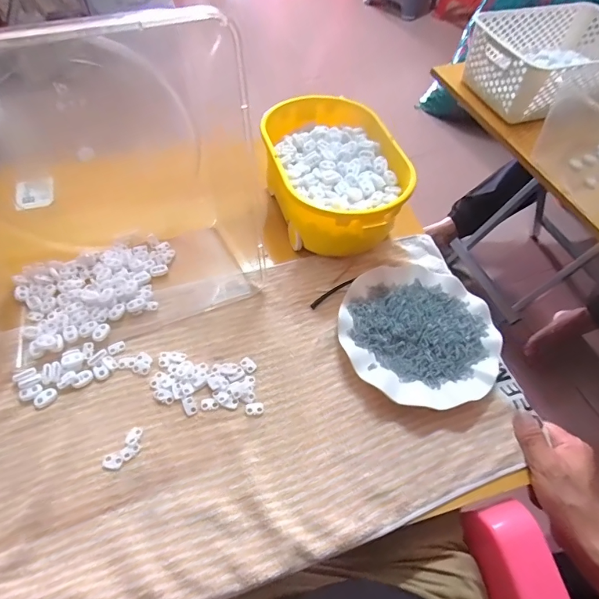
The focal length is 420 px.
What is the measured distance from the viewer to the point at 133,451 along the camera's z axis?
412 millimetres

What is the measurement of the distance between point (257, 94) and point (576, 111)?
1807mm

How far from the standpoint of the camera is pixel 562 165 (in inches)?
27.69

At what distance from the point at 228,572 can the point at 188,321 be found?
10.22 inches

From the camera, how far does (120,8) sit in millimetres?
1868

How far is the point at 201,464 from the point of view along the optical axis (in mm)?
409

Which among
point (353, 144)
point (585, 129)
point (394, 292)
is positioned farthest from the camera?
point (585, 129)

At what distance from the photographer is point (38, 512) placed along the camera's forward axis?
0.375 m

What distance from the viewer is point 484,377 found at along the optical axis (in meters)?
0.472

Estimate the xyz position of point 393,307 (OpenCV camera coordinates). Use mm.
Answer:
(114, 9, 507)

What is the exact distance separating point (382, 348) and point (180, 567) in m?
0.289

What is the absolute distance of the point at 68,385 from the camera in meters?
0.442

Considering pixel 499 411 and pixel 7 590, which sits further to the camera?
pixel 499 411

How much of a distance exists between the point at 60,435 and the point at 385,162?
492mm

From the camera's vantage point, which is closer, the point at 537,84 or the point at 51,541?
the point at 51,541

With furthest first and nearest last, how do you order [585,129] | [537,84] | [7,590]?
[537,84] → [585,129] → [7,590]

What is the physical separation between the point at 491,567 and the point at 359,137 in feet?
1.734

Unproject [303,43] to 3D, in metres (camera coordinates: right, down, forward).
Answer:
(0.023, -1.381, 2.257)

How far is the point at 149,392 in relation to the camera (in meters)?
0.445

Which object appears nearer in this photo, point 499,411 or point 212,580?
point 212,580

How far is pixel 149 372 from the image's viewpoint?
0.457 m

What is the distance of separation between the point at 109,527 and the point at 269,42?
2.536 metres

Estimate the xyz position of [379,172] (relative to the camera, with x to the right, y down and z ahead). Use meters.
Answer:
(0.106, -0.168, 0.552)
